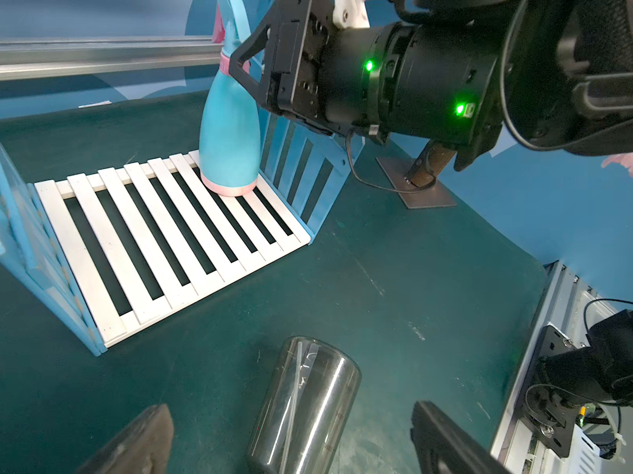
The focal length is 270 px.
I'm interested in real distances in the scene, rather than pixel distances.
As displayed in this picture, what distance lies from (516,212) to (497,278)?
0.165 meters

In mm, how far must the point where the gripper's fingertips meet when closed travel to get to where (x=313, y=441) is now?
150

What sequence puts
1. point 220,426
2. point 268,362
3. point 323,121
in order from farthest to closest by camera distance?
point 268,362
point 220,426
point 323,121

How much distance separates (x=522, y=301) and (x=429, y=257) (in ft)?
0.625

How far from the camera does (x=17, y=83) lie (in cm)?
31.9

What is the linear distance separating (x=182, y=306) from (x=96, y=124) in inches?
11.86

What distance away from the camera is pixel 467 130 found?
153 mm

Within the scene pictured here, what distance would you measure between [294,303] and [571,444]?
0.406 metres

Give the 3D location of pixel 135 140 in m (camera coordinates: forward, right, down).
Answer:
(0.378, -0.270, -0.133)

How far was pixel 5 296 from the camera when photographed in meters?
0.222

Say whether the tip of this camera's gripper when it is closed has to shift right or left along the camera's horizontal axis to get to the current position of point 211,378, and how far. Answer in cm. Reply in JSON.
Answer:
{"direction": "left", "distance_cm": 9.7}

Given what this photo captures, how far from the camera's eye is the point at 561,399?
1.258 ft

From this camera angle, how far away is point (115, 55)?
1.179ft

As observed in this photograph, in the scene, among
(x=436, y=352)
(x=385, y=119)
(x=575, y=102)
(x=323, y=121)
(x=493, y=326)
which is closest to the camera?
(x=575, y=102)

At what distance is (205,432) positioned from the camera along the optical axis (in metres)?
0.225

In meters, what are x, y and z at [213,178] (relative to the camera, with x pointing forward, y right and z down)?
(0.349, -0.139, -0.072)

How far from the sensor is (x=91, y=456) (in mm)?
187

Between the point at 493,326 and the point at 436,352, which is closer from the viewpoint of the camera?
the point at 436,352

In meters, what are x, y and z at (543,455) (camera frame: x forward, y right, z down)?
(0.343, 0.283, 0.256)

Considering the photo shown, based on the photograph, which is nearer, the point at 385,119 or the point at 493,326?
the point at 385,119

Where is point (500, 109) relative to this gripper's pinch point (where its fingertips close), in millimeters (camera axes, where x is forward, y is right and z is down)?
(53, 99, -115)

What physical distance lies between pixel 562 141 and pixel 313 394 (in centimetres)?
22.2

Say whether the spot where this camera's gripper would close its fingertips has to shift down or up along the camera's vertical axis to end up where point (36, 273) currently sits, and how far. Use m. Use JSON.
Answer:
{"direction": "up", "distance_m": 0.038}

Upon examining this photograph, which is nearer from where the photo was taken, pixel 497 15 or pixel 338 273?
pixel 497 15

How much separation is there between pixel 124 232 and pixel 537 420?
0.564 m

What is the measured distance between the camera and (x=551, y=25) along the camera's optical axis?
12.7cm

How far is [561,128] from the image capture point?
145 mm
